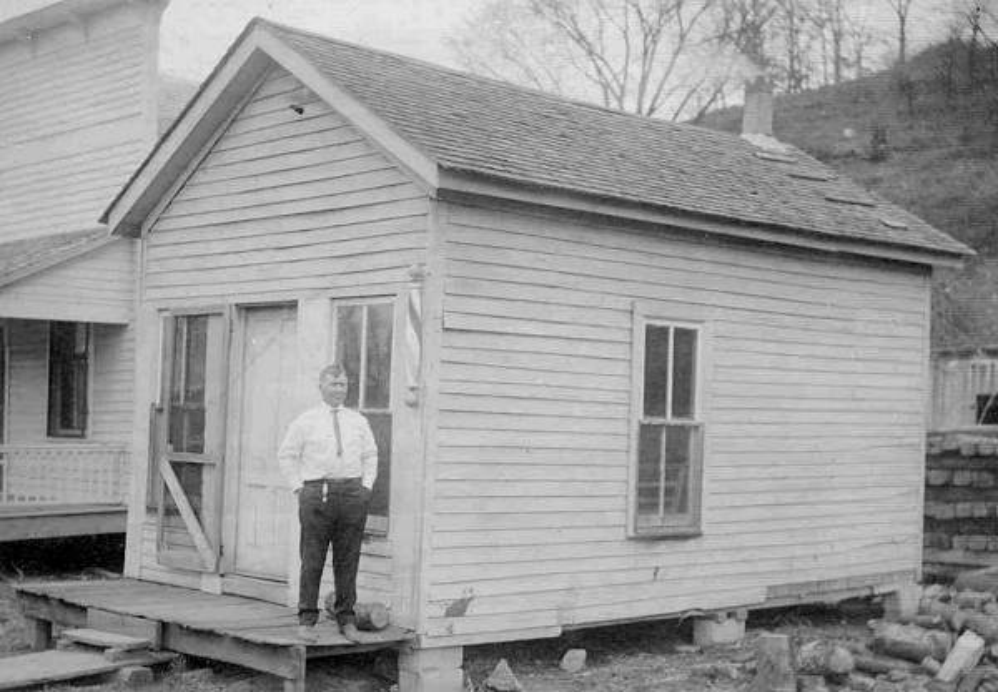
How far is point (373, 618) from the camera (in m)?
9.676
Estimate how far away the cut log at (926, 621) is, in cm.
1282.0
